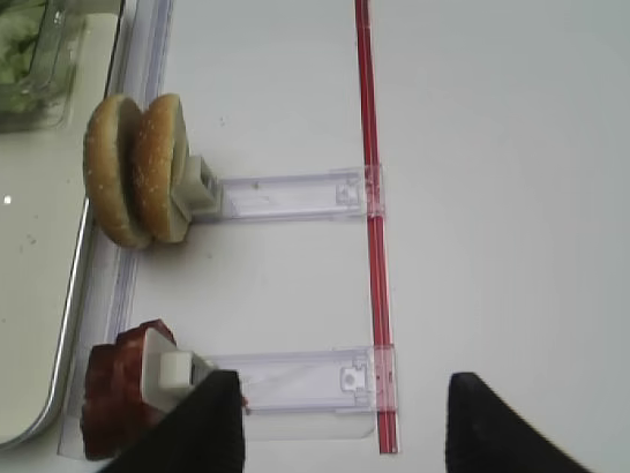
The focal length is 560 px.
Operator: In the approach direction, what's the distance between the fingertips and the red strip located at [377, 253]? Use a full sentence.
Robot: In the pointing direction, the distance still to close between the jaws and the red strip located at [377, 253] is 24.1 cm.
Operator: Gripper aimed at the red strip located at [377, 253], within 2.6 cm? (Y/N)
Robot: N
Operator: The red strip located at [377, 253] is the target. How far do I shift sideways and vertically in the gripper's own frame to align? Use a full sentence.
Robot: In the gripper's own frame, pointing the fingers straight at the red strip located at [377, 253] calls for a shift of 2.2 cm to the right and 5.6 cm down.
